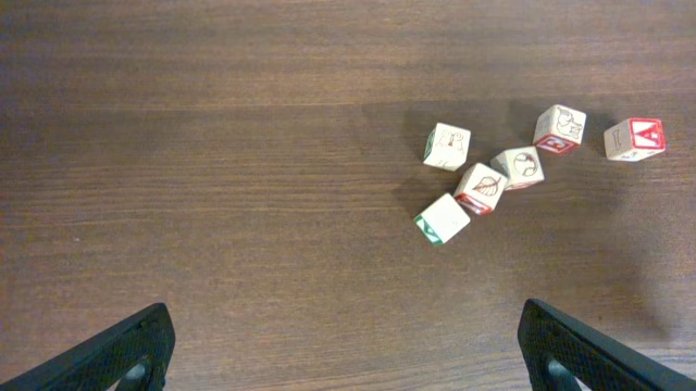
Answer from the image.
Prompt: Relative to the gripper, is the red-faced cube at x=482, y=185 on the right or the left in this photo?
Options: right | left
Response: right

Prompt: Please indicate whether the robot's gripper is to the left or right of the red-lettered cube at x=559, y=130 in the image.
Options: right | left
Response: left

